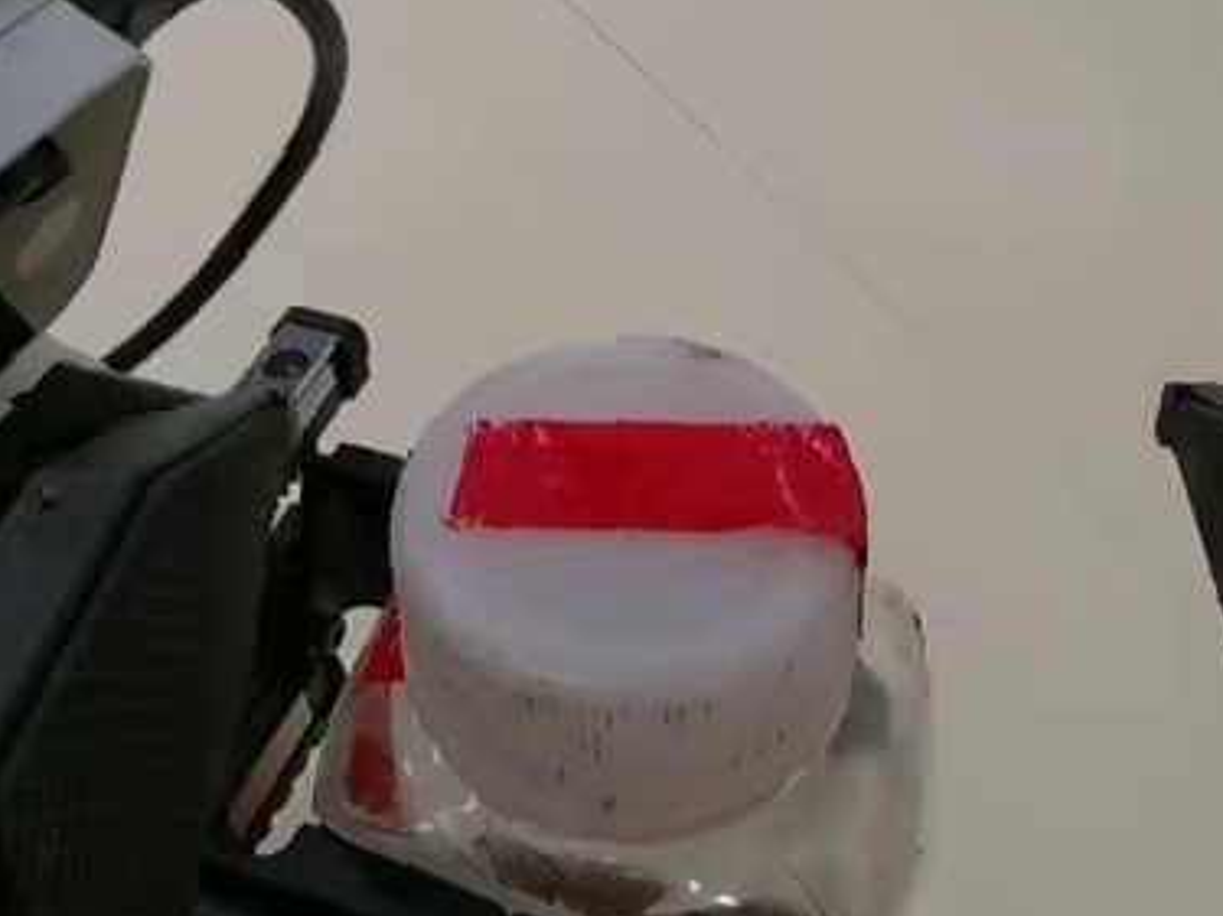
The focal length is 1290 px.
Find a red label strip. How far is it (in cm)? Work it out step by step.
Position in the image: (670, 477)
Endpoints: (465, 462), (862, 495)
Apparent span = sqrt((862 - 465)^2 + (495 - 462)^2) = 398 px
Actual span: about 3.2 cm
Distance from the camera = focal length * actual span / apparent span = 1290 * 3.2 / 398 = 10.4 cm
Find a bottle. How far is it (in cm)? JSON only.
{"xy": [634, 712], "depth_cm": 9.3}
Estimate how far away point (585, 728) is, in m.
0.095
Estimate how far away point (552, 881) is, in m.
0.114
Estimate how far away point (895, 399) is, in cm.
38.4
